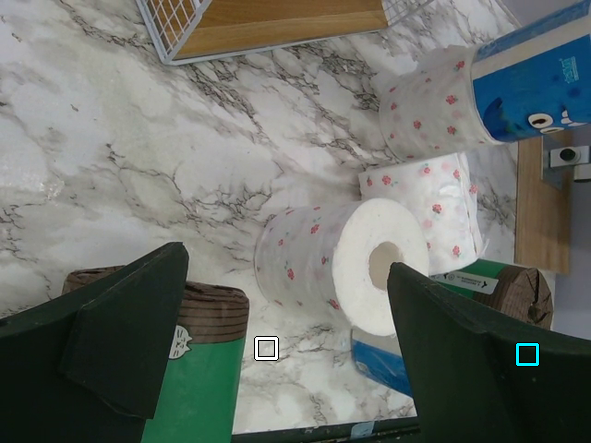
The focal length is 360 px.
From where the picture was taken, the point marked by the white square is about 34.8 cm away.
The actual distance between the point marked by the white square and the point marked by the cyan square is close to 31.3 cm.
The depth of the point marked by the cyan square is 5.8 cm.
